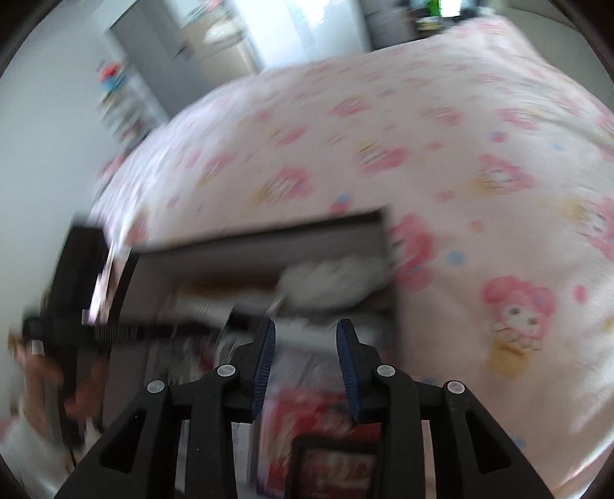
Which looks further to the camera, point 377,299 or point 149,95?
point 149,95

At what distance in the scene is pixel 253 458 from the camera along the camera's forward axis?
0.146m

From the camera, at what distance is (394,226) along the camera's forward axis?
0.861 feet

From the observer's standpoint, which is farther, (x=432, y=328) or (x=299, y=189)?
(x=299, y=189)

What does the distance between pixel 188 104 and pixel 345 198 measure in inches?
105.96

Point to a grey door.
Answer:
(153,56)

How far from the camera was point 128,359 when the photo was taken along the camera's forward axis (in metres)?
0.212

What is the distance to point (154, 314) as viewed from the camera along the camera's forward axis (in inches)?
10.42

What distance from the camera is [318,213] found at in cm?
31.5

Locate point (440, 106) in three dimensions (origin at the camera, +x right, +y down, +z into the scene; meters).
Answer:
(0.274, -0.300, 0.373)

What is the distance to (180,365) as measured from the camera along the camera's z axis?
0.216 m

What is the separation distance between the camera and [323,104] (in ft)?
1.656

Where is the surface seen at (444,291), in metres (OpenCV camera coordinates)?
(0.132, 0.038, 0.199)

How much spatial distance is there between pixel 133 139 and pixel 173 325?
2.629 meters

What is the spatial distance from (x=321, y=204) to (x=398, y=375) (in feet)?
0.894

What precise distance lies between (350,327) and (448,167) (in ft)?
0.983

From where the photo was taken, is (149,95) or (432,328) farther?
(149,95)

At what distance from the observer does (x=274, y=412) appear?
0.166 m
